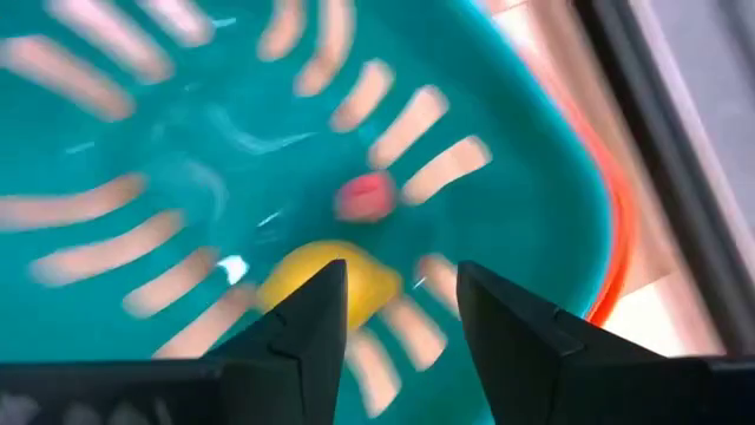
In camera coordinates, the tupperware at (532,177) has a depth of 13.3 centimeters.
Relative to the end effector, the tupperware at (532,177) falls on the right.
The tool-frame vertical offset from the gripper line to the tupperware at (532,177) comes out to 2.0 centimeters up.
